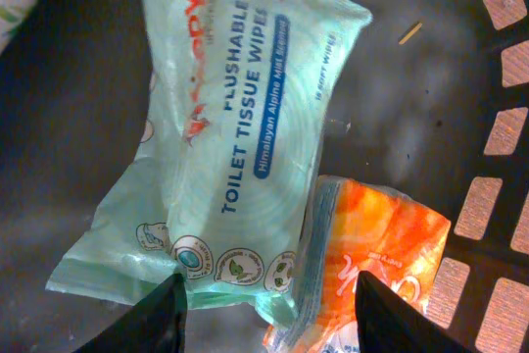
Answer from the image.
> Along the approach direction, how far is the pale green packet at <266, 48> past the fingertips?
0.6 inches forward.
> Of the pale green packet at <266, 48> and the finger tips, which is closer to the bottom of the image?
The finger tips.
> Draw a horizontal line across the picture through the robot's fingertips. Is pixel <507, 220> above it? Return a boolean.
True.
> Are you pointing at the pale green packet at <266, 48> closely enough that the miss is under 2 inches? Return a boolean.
false
